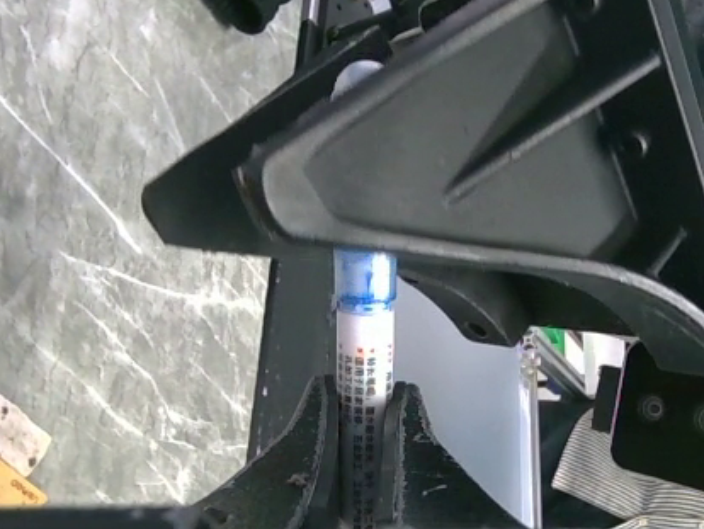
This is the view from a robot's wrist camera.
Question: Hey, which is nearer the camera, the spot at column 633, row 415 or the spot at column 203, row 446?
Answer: spot at column 633, row 415

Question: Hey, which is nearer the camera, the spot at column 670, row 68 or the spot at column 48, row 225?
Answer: spot at column 670, row 68

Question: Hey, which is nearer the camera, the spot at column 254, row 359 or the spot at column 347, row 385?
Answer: spot at column 347, row 385

